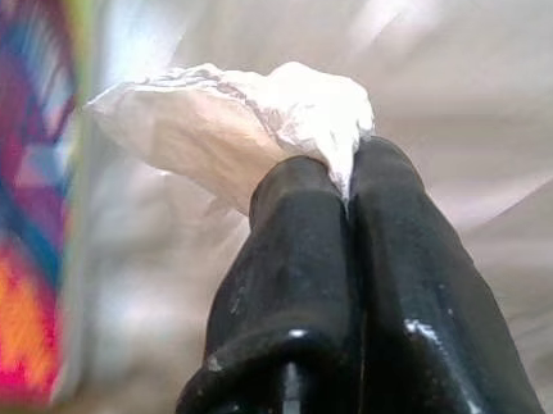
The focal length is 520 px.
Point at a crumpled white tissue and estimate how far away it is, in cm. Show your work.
Pixel: (227, 122)
Edges: (229, 70), (231, 205)
Size in the image = √((231 − 229)² + (205 − 70)²) = 135 px
Real size ≈ 3.0 cm
Depth = focal length × real size ÷ size in the image = 520 × 3.0 ÷ 135 = 11.6 cm
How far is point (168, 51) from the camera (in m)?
0.16
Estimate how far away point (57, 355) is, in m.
0.15
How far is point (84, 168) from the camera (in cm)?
15.6
